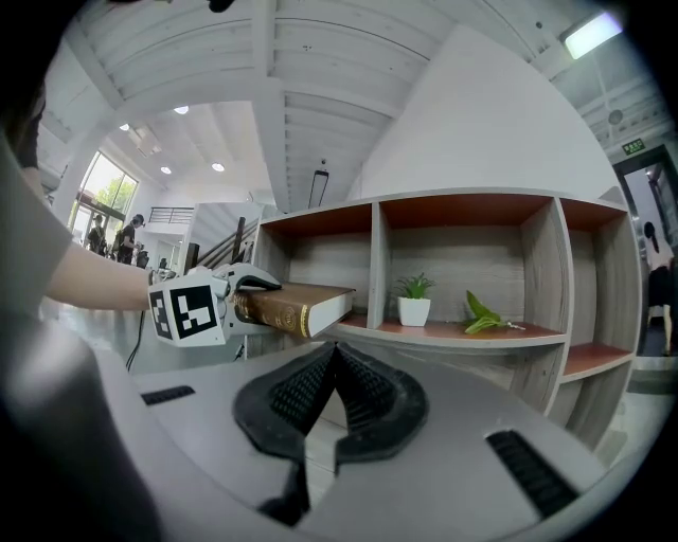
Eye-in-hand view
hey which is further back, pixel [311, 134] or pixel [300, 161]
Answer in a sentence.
Pixel [300, 161] is farther.

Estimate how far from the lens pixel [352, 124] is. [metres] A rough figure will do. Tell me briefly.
Around 1.4 metres.

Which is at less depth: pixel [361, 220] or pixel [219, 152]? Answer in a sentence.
I'd say pixel [361, 220].

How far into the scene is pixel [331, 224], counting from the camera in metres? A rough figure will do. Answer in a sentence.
The depth is 0.4 metres.

